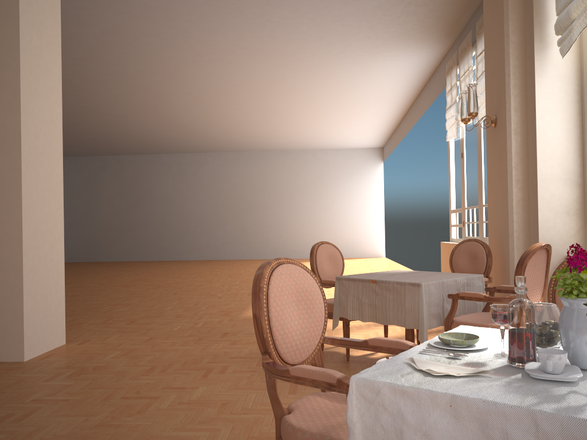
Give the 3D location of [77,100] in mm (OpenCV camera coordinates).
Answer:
(-4783, -2778, 11235)

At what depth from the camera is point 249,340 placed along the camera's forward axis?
4800 mm

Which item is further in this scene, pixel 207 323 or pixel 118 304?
pixel 118 304

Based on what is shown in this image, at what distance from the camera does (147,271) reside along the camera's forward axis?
13.7m

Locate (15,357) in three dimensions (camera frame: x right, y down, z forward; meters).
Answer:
(-2.27, 1.08, 4.16)

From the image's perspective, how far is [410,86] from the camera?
10602 millimetres

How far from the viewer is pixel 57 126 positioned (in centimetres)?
474

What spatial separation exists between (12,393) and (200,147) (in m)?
15.0

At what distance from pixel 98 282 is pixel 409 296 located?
9.14m

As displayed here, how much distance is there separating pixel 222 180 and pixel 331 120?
6452mm

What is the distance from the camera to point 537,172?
12.9 ft

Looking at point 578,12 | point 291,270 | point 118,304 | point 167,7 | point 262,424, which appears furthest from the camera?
point 118,304

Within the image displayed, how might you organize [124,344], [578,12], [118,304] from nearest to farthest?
1. [578,12]
2. [124,344]
3. [118,304]

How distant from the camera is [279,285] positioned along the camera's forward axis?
1.77 meters

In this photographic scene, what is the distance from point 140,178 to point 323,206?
6919 mm

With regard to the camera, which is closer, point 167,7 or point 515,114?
point 515,114

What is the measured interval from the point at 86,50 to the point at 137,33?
123 cm

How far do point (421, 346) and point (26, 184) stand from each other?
3828 mm

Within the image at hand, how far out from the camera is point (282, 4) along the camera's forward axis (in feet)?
21.9

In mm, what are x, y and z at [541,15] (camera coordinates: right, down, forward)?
(1927, -1637, 3951)

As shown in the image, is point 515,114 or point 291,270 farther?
point 515,114

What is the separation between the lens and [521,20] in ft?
13.6

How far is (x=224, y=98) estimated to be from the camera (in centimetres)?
1132
